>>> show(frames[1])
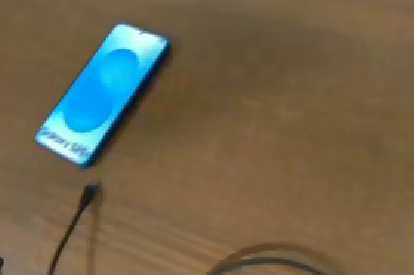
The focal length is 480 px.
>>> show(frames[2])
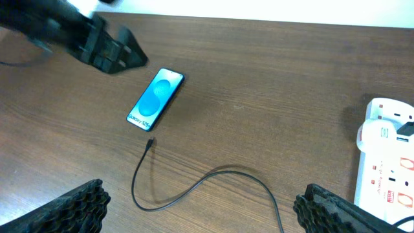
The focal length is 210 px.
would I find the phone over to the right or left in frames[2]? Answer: Left.
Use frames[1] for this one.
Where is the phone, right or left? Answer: Left.
